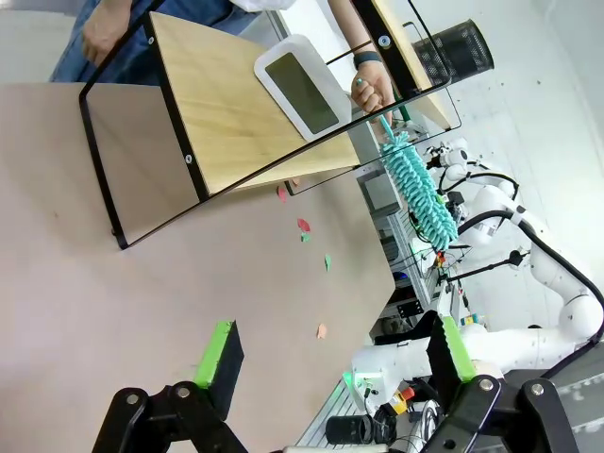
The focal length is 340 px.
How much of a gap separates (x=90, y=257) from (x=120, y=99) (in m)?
0.228

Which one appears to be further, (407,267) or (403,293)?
(403,293)

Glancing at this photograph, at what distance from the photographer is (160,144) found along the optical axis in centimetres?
44.9

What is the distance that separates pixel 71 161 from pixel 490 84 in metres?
3.720

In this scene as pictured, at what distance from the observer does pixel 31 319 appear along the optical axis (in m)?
0.242

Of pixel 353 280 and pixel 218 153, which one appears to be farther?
pixel 353 280

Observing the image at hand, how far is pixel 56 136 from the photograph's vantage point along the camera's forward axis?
1.018 ft

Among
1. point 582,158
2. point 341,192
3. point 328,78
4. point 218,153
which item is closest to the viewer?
point 218,153

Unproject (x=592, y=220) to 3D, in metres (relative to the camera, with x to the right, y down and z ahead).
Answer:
(3.084, -0.115, 2.719)

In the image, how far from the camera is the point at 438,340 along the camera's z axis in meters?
0.125

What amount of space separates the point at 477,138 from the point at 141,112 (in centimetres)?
353.5

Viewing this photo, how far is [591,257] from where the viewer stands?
9.178ft

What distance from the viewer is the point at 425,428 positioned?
103.3 centimetres

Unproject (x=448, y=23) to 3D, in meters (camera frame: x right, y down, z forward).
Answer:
(1.467, -2.095, 2.785)

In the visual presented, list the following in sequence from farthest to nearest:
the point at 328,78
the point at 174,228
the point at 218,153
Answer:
the point at 174,228 > the point at 328,78 > the point at 218,153

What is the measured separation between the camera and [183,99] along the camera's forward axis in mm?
275

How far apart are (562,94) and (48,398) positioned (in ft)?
13.225

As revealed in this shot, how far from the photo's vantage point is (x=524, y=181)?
3.041 m

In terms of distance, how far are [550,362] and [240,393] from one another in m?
0.748

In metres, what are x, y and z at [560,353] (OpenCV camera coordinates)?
(0.644, 0.306, 0.647)

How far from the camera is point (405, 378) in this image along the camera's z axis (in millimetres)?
888

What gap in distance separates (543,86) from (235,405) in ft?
12.494
